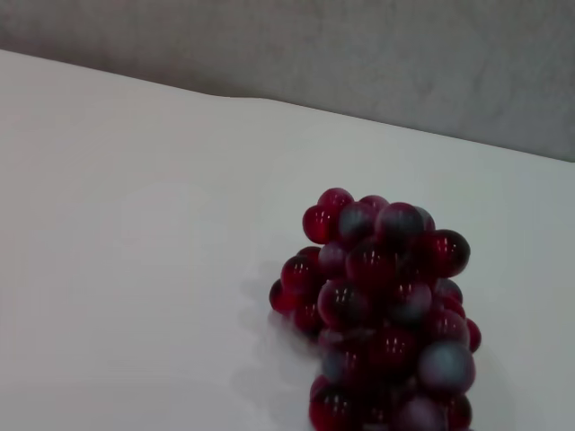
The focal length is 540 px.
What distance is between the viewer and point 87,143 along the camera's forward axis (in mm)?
384

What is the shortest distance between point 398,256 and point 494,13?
29.1 centimetres

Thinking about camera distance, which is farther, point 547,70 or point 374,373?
point 547,70

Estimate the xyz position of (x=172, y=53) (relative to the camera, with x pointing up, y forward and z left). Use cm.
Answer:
(15.1, 50.7, 11.2)

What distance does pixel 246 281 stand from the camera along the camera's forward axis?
0.297 m

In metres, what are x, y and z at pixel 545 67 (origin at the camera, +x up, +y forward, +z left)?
(0.120, 0.442, -0.203)

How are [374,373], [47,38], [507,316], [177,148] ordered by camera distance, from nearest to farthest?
1. [374,373]
2. [507,316]
3. [177,148]
4. [47,38]

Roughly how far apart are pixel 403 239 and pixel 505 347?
0.378ft

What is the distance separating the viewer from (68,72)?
0.475 m

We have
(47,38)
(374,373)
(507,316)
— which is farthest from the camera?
(47,38)

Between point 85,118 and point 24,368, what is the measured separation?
9.16 inches

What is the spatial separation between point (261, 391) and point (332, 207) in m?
0.088

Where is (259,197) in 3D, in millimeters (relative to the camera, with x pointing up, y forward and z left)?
(13, 365, 23)

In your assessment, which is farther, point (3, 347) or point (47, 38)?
point (47, 38)

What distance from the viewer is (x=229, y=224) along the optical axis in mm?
335

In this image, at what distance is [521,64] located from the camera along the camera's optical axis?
0.444 meters

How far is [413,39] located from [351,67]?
5.7cm

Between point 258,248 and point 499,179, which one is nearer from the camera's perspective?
point 258,248

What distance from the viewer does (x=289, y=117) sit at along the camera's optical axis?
47.6 cm

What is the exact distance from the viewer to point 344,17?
454 millimetres

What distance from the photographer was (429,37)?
447 mm

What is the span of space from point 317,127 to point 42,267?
260 mm

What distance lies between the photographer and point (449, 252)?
21.7 centimetres
